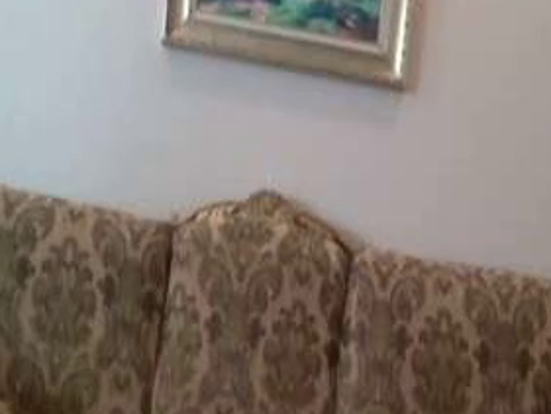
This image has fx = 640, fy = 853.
Query: Which is farther away in this picture, the spot at (485, 154) or the spot at (463, 334)?
Result: The spot at (485, 154) is further.
Query: which is deeper the spot at (546, 411) or the spot at (48, 87)
Result: My answer is the spot at (48, 87).
Query: How far into the scene is the spot at (112, 167), counting from the camera? A rough figure will do.
Result: 2.2 m or so.
